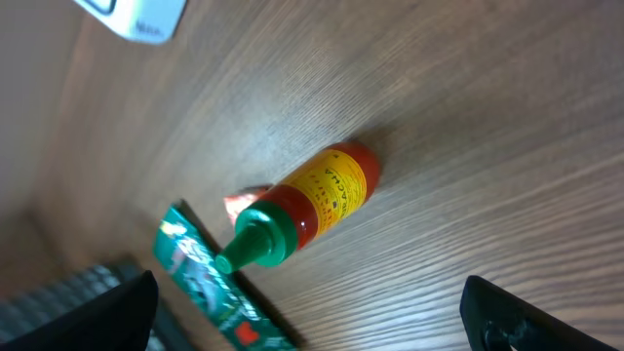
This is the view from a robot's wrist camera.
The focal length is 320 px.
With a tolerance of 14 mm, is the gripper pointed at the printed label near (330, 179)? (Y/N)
N
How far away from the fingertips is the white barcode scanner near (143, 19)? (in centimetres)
The white barcode scanner near (143, 19) is 37 cm away.
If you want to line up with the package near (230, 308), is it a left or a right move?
I'd say left.
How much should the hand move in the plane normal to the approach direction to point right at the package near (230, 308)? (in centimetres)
In the gripper's frame, pointing the fingers straight at the package near (230, 308) calls for a shift of 12 cm to the left and 31 cm down.
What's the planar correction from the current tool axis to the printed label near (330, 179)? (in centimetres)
The alignment correction needed for the printed label near (330, 179) in the gripper frame is 1 cm to the right and 3 cm down.
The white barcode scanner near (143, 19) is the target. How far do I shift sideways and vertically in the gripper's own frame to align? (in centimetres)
The in-plane displacement from the gripper axis to the white barcode scanner near (143, 19) amounts to 18 cm to the left and 8 cm up.
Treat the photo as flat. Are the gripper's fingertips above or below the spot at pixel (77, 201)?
In the photo, the gripper's fingertips are below the spot at pixel (77, 201).
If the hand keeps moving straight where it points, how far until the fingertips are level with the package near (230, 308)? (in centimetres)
Close to 27 cm.
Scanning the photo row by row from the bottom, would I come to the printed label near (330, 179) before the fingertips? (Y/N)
N.
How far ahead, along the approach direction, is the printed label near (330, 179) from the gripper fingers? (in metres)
0.14 m more.
